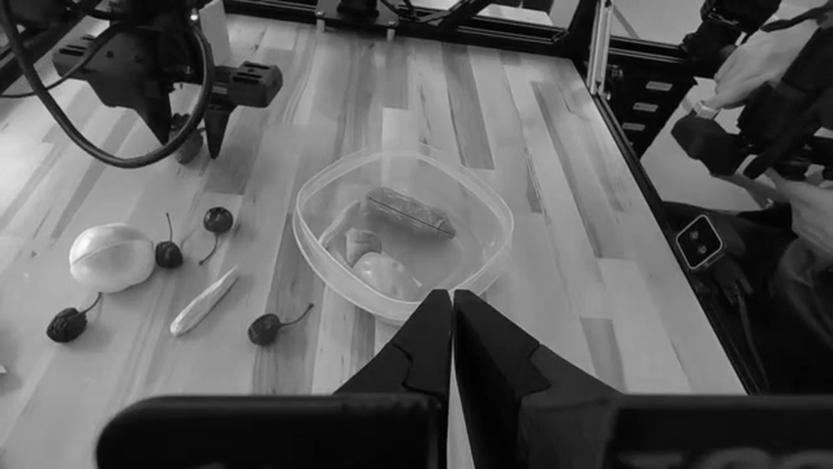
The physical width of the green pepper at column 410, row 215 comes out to 32 mm.
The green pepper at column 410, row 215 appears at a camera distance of 392 mm.
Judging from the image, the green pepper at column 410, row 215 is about 91 mm long.
